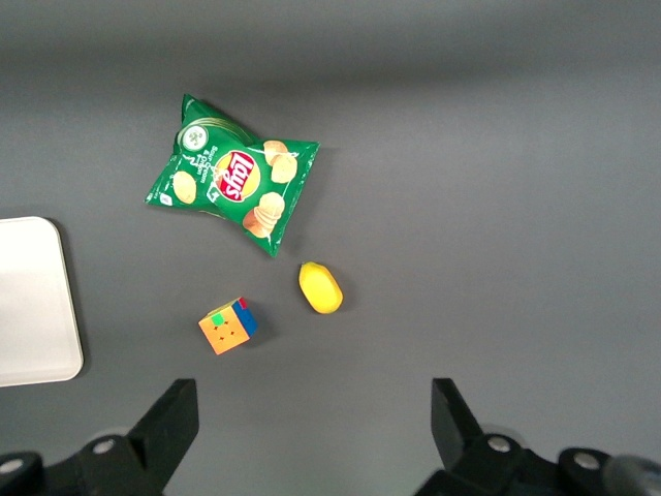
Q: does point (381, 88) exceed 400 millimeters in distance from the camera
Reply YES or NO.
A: YES
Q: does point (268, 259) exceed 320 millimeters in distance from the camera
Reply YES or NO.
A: YES
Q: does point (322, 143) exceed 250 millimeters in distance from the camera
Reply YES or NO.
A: YES
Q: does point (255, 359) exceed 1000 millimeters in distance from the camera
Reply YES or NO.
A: NO
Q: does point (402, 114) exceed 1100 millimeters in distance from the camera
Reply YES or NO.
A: NO
